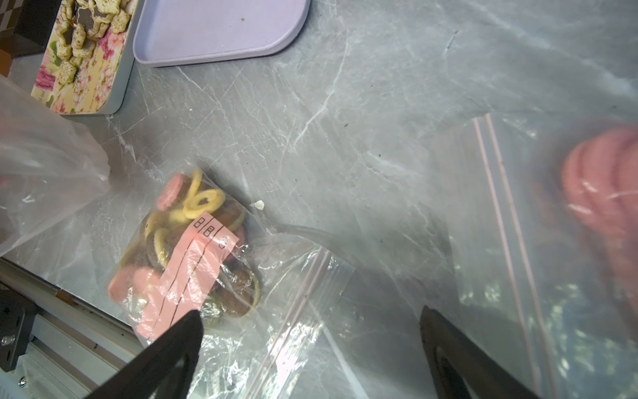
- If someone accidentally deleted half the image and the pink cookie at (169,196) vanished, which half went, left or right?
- Left.
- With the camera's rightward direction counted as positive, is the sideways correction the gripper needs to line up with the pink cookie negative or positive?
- Negative.
